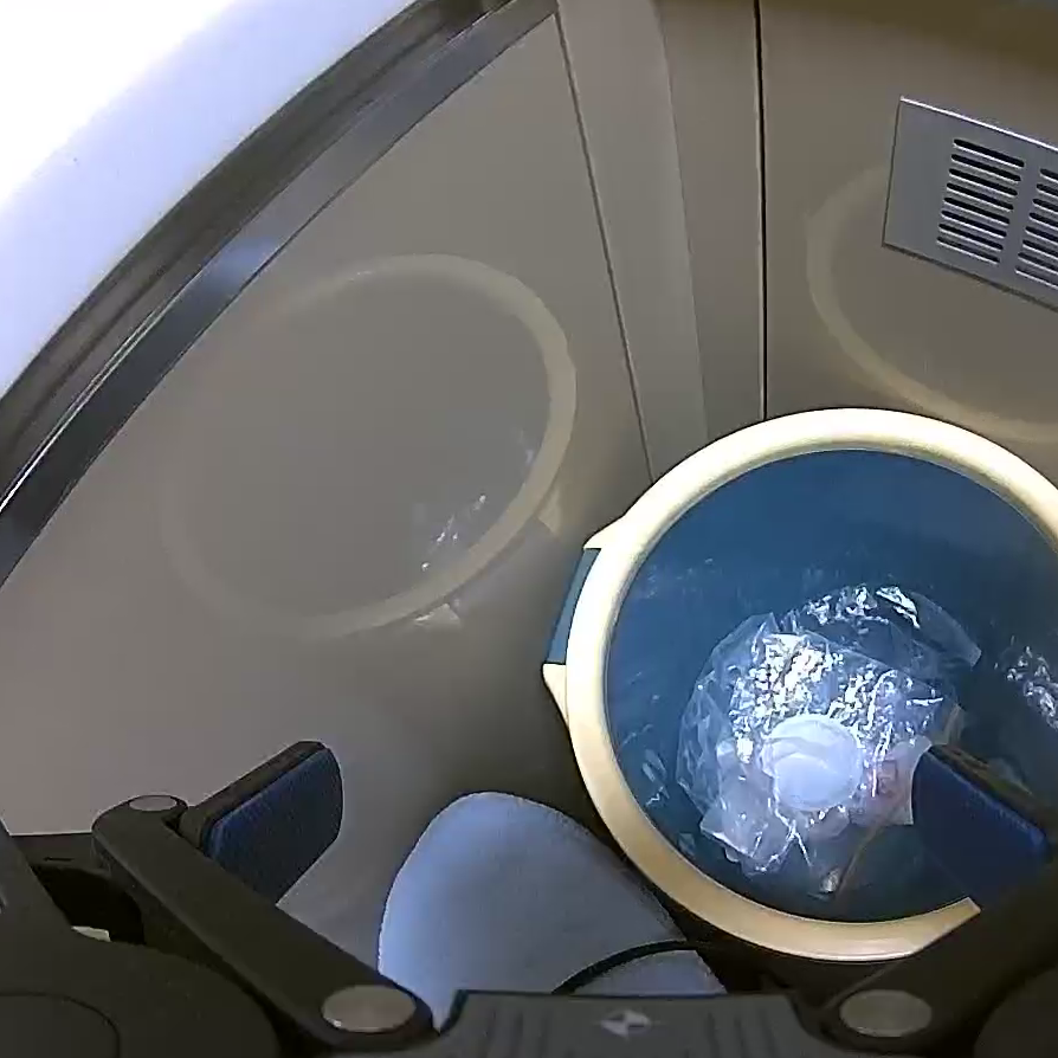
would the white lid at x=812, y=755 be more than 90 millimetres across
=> no
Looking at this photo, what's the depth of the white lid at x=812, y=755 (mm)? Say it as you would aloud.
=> six hundred thirty-one millimetres
